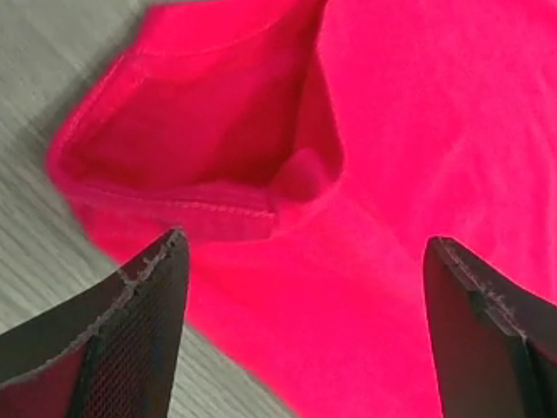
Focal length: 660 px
what depth is the shirt at (459, 69) at
Answer:
13.0 inches
State how much farther from the camera the spot at (266, 341) is than the spot at (59, 350).
Answer:
7.3 inches
Based on this photo, what's the distance between the shirt at (459, 69) and the spot at (121, 248)?
Answer:
7.8 inches
depth from camera for the spot at (286, 360)
Answer:
11.0 inches
How much distance separates the camera from the spot at (464, 24)?
Answer:
13.0 inches
please estimate depth for the spot at (183, 131)
Answer:
9.3 inches
the spot at (51, 169) further than 20 inches from cam
Answer:
No
please estimate depth for the spot at (121, 248)
Answer:
8.9 inches
